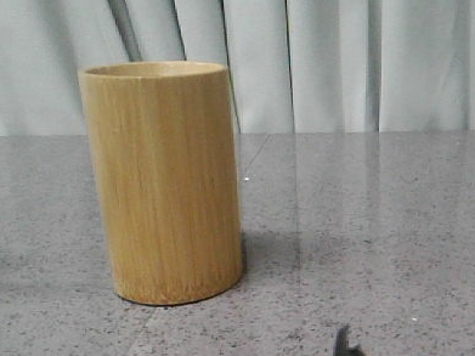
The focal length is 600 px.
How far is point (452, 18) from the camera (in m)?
0.709
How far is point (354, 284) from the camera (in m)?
0.367
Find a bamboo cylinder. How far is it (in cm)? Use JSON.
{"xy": [164, 179], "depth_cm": 32.2}
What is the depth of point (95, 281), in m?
0.384
